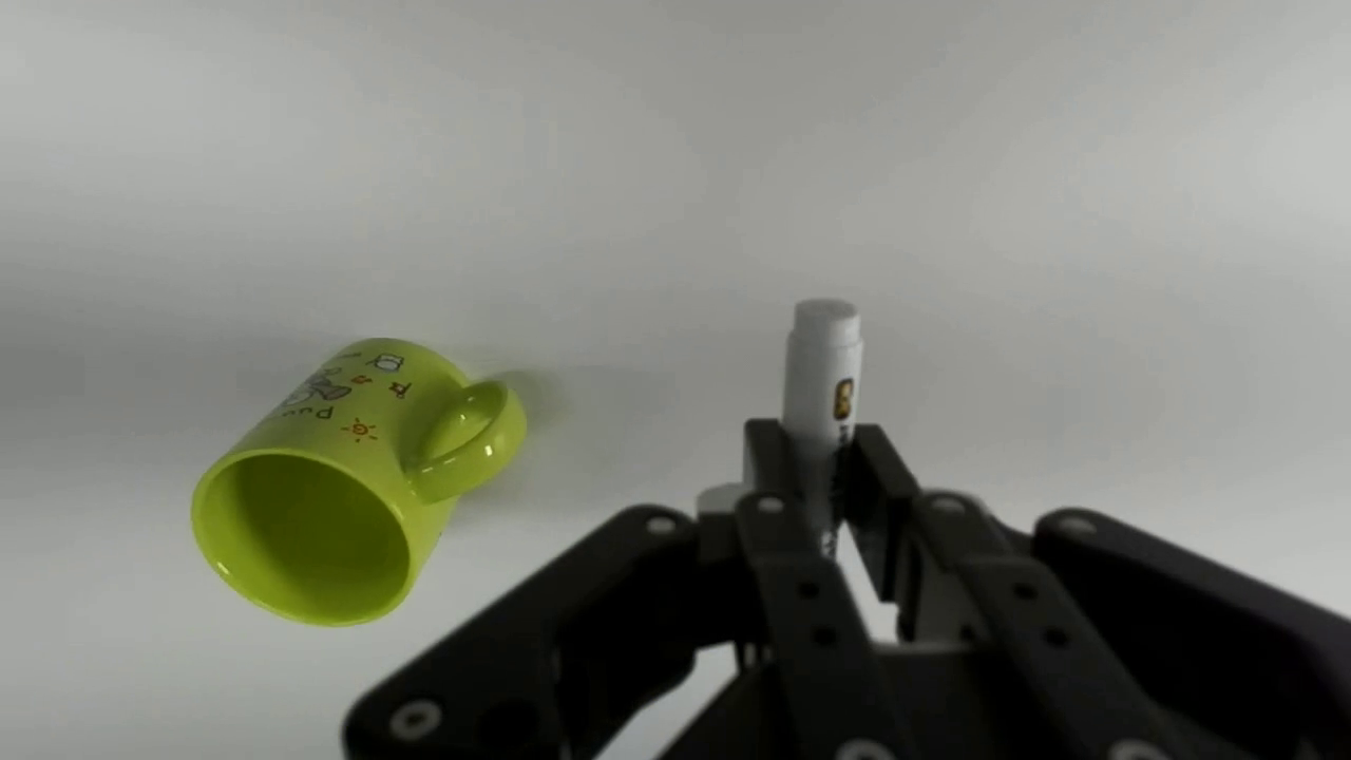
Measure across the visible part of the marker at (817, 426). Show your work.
Physical size ≈ 1.4 cm
Endpoints: (782, 423), (853, 430)
Size in the image = √((853 - 782)² + (430 - 423)²) = 71 px
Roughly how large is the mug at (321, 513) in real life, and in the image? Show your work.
Physical size ≈ 12.5 cm
Endpoints: (253, 602), (441, 357)
Size in the image = √((441 - 253)² + (602 - 357)²) = 309 px
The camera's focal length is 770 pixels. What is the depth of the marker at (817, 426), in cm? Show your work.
Depth = focal length × physical size / size in the image = 770 × 1.4 / 71 = 15.2 cm
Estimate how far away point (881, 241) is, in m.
0.322
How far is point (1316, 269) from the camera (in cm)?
31.6
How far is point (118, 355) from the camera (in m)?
0.372
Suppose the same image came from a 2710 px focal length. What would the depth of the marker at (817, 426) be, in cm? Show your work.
Depth = focal length × physical size / size in the image = 2710 × 1.4 / 71 = 53.4 cm
